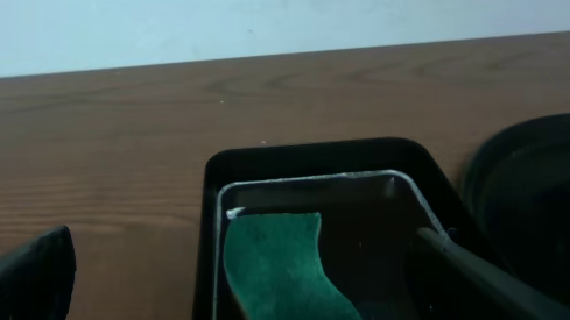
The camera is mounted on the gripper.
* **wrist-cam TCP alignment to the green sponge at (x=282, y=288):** 2.6 cm right and 12.4 cm down
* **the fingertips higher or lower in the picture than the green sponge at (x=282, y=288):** higher
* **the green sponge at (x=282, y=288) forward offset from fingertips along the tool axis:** 8.8 cm
